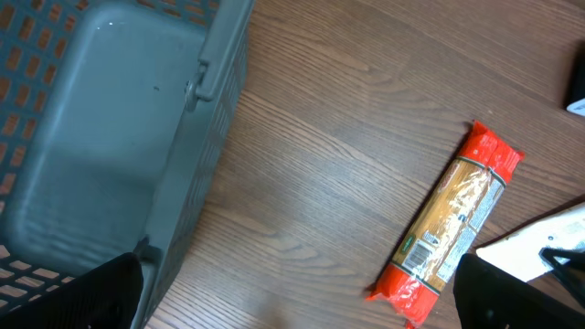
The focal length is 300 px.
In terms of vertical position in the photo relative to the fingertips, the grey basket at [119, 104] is further up.
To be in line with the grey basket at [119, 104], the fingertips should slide 24.4 centimeters left.
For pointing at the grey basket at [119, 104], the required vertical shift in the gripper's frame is down.
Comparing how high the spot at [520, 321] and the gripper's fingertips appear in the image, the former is lower.
